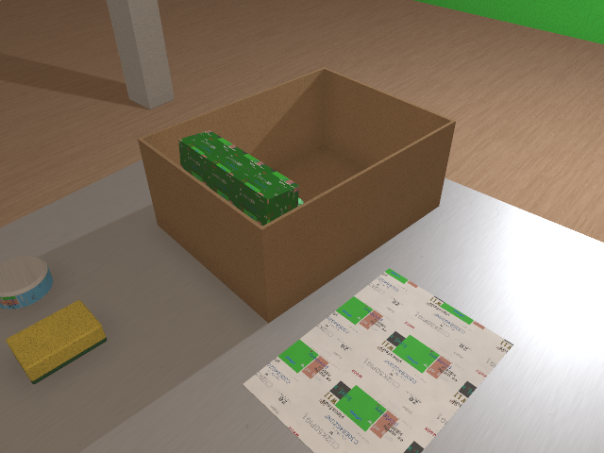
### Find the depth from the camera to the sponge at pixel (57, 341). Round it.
Approx. 67 cm

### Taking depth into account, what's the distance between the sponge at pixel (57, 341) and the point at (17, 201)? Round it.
Approx. 180 cm

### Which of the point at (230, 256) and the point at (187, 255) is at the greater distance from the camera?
The point at (187, 255)

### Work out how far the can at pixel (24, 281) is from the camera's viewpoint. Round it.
Approx. 75 cm

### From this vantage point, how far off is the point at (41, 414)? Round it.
Approx. 62 cm

